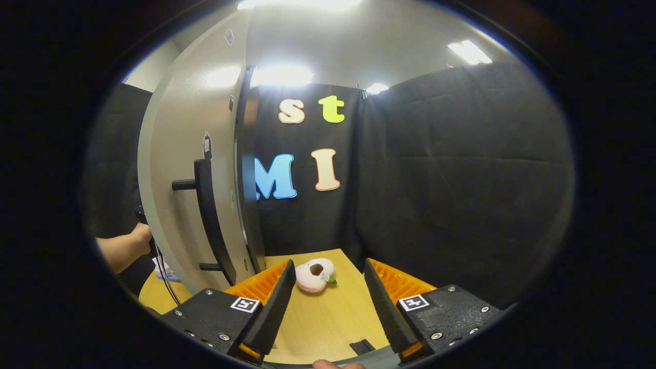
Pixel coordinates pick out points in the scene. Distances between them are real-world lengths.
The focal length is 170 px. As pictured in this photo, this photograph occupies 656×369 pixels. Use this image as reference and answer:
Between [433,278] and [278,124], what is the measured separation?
1.435 m

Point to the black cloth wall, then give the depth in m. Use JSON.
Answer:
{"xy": [450, 179], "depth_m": 0.602}

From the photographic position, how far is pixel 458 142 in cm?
55.4

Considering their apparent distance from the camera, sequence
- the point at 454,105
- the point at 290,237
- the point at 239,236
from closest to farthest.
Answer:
the point at 239,236
the point at 454,105
the point at 290,237

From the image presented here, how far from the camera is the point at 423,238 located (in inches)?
27.62

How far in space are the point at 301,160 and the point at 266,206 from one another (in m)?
0.411

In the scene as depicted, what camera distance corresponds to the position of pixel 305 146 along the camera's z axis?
3.576ft

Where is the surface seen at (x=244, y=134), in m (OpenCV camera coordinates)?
(-0.235, -0.173, 0.395)

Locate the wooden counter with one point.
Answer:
(328, 318)

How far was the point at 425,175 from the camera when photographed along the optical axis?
71.6 centimetres

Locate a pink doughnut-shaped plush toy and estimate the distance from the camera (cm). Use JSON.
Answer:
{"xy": [315, 275], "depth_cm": 52.3}

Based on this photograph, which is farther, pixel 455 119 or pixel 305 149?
pixel 305 149

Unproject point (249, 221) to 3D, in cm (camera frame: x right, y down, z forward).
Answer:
(-23.7, 11.3, 44.5)

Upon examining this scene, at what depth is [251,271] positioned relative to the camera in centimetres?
40.1

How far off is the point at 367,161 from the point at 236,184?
2.849 ft

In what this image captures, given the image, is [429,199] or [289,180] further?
[289,180]

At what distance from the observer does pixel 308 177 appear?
3.569ft

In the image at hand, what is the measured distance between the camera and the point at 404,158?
2.717 feet

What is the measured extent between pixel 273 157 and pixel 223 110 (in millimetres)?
770

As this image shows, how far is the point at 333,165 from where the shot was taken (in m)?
1.138
